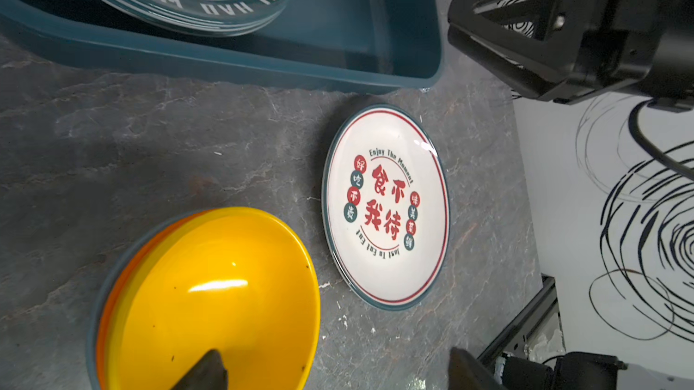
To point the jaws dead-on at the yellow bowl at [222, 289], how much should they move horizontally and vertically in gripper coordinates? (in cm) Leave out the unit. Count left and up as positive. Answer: [6.8, -5.0]
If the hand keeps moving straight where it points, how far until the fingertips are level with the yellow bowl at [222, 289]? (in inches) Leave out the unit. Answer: 3.2
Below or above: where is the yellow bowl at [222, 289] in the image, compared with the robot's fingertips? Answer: above
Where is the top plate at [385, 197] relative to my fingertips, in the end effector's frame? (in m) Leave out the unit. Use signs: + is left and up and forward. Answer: [-0.057, -0.076, 0.238]
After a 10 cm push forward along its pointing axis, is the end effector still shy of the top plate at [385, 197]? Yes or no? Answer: yes
